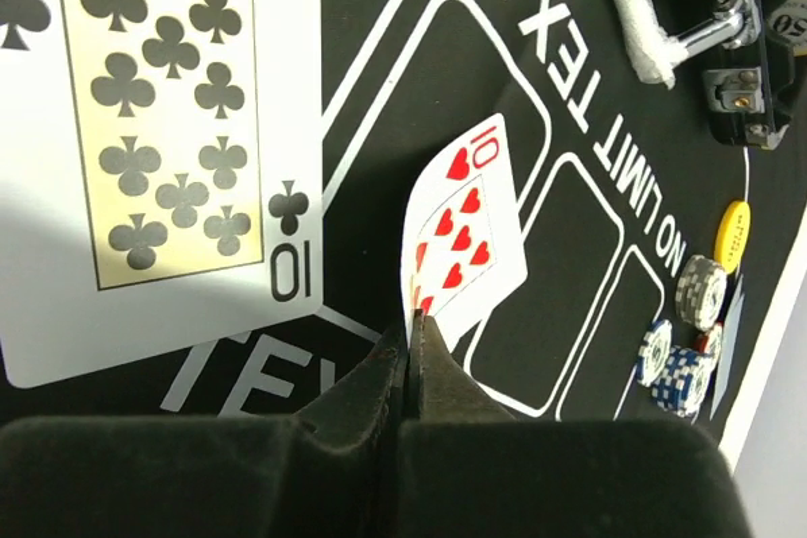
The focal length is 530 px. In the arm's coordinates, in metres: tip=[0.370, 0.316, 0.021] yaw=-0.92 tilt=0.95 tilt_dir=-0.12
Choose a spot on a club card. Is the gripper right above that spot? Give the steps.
Club card: pixel (159, 97)
Spot straight below the gripper: (400, 323)
Gap right in the picture ~ -0.058 m
Gap up in the picture ~ 0.061 m
Picture right, in the arm's axes = (cos(yaw), sin(yaw)) = (cos(-0.92), sin(-0.92)) = (0.606, -0.796)
Picture up, in the arm's axes = (-sin(yaw), cos(yaw)) = (0.796, 0.606)
Move = gap right * picture right + gap up * picture up = -0.058 * (0.606, -0.796) + 0.061 * (0.796, 0.606) = (0.013, 0.083) m
Target = tip + move = (0.370, 0.316) + (0.013, 0.083) = (0.383, 0.399) m
Length of the move = sqrt(0.013**2 + 0.083**2) = 0.084 m
Lined up (within 0.02 m)? 0.084 >= 0.02, so no
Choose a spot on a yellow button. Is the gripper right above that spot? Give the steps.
Yellow button: pixel (733, 235)
Spot straight below the gripper: (400, 323)
Gap right in the picture ~ 0.287 m
Gap up in the picture ~ -0.017 m (measured in the arm's xy plane; from this camera angle, the point appears above the landing spot)
Picture right, in the arm's axes = (cos(yaw), sin(yaw)) = (cos(-0.92), sin(-0.92)) = (0.606, -0.796)
Picture up, in the arm's axes = (-sin(yaw), cos(yaw)) = (0.796, 0.606)
Move = gap right * picture right + gap up * picture up = 0.287 * (0.606, -0.796) + (-0.017) * (0.796, 0.606) = (0.160, -0.239) m
Target = tip + move = (0.370, 0.316) + (0.160, -0.239) = (0.530, 0.077) m
Length of the move = sqrt(0.160**2 + (-0.239)**2) = 0.288 m
Lined up (within 0.02 m)? 0.288 >= 0.02, so no
